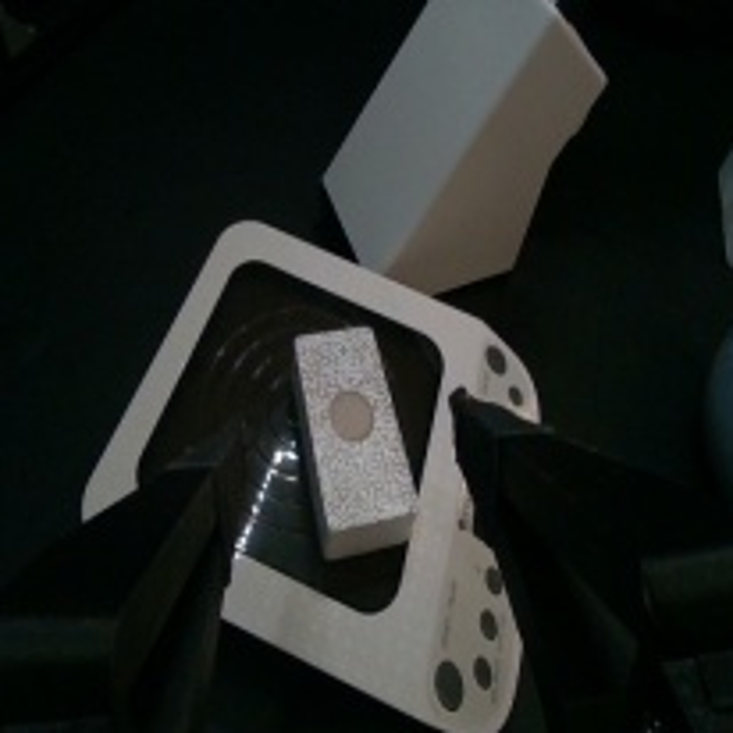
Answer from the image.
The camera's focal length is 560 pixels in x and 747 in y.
camera depth of the tall white box located at column 467, row 101: 10.4 inches
farther item, the spot at column 1, row 524 vs the spot at column 439, row 297: the spot at column 439, row 297
the spot at column 656, row 574 distance from viewpoint: 2.9 inches
